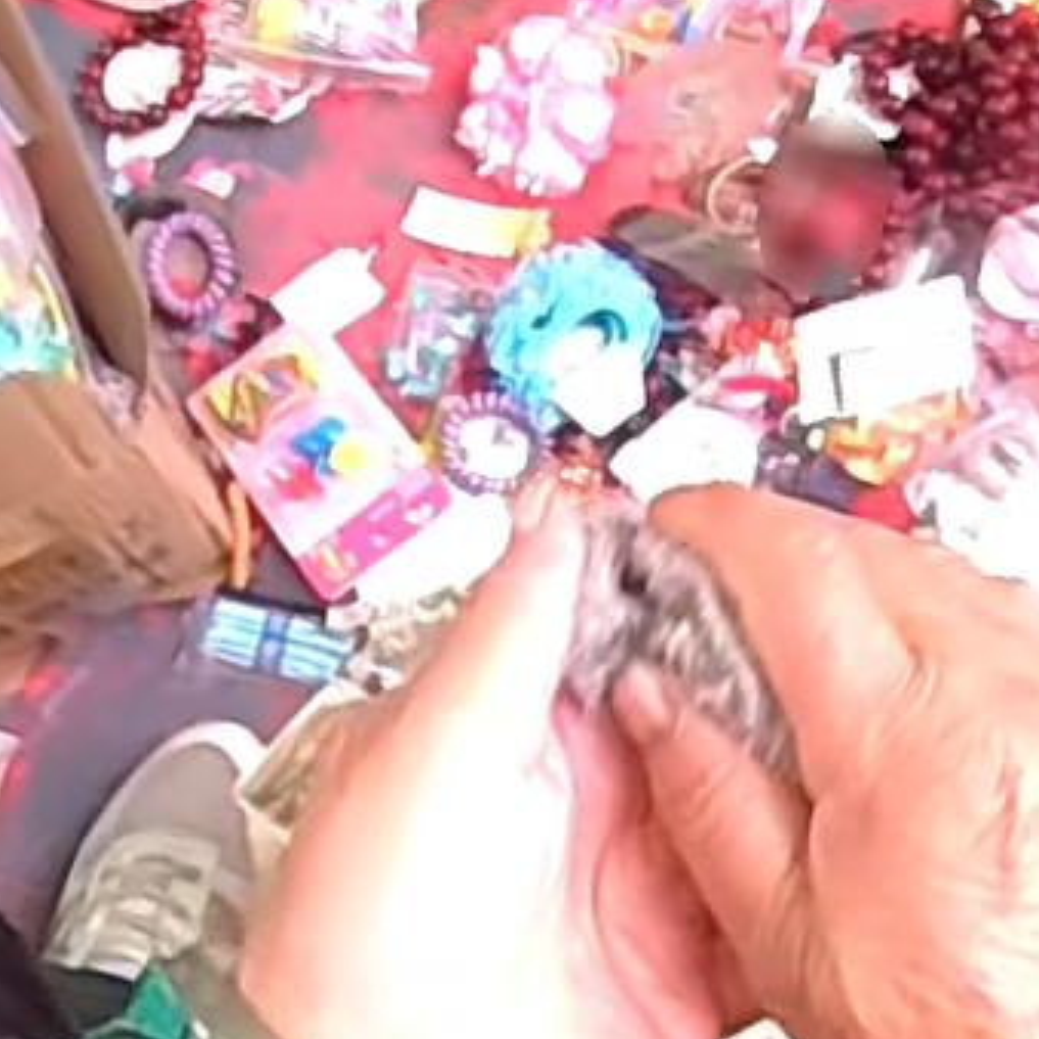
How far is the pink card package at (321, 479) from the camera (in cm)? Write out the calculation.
Opposite edges: (242, 354), (392, 553)
True size ≈ 12.3 cm
Apparent size = √((392 − 242)² + (553 − 354)²) = 249 px
Focal length ≈ 1750 px
Distance = focal length × true size / apparent size = 1750 × 12.3 / 249 = 86.4 cm
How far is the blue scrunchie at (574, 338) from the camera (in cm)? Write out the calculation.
Opposite edges: (593, 239), (593, 437)
True size ≈ 10.0 cm
Apparent size = 437 − 239 = 198 px
Distance = focal length × true size / apparent size = 1750 × 10.0 / 198 = 88.4 cm
